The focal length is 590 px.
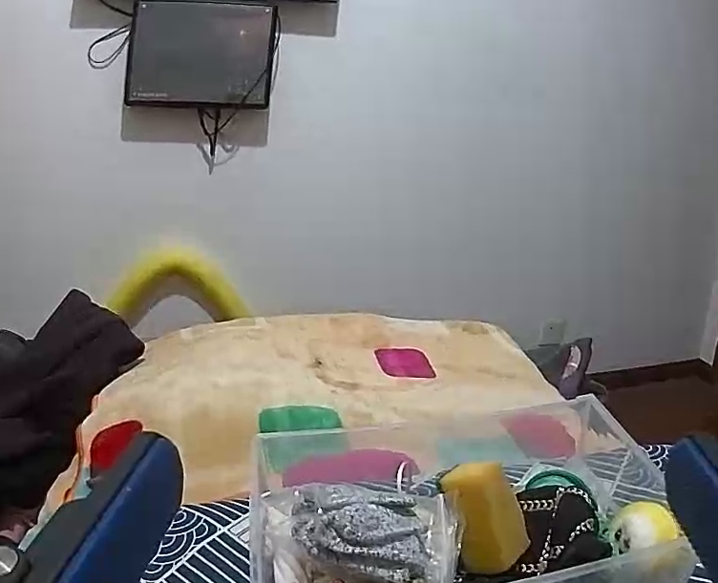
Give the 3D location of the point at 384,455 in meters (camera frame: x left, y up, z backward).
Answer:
(-0.017, -0.117, -0.408)

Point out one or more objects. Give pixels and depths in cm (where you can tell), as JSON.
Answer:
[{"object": "grey mesh pouch", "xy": [353, 528]}, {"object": "beige blanket", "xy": [329, 361], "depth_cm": 91.4}, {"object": "yellow-white ball", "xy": [644, 523], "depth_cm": 29.8}, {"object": "yellow sponge", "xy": [487, 513], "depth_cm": 30.9}]

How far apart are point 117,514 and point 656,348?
8.195ft

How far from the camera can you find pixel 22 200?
1.457 m

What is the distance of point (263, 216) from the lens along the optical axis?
5.437ft

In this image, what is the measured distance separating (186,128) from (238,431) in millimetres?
1103

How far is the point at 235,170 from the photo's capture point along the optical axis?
1.603 metres

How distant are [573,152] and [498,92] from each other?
35.1cm

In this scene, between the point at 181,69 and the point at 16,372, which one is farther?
the point at 181,69

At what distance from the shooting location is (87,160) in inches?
58.32

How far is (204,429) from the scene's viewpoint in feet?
2.207

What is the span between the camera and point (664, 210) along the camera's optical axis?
2.032 metres

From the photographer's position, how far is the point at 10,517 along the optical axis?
2.118ft

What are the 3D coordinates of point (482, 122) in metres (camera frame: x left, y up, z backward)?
(-0.379, 0.527, -1.747)

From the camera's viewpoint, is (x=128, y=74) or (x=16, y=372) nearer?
(x=16, y=372)

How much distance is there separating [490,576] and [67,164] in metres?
1.550

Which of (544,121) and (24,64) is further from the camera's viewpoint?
(544,121)

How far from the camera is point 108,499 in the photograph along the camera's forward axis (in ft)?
0.305
